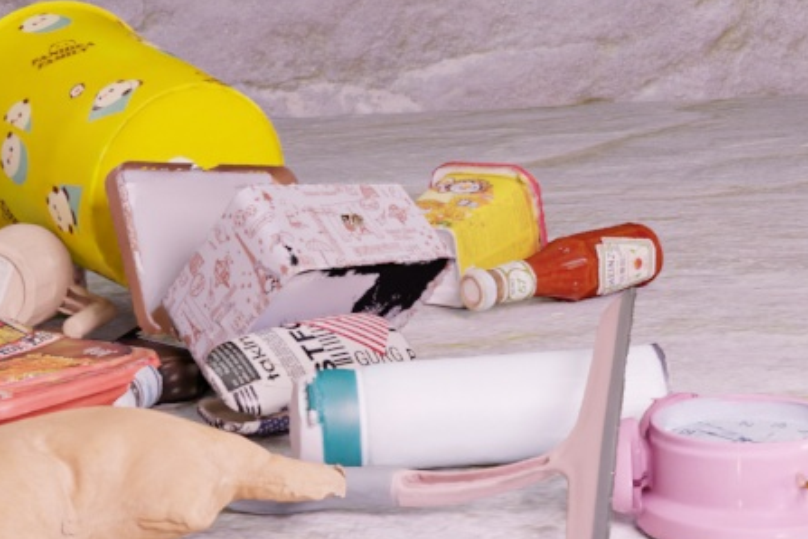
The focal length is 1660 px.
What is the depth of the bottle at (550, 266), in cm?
142.0
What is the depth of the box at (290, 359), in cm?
112.1
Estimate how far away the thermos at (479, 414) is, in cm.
99.7
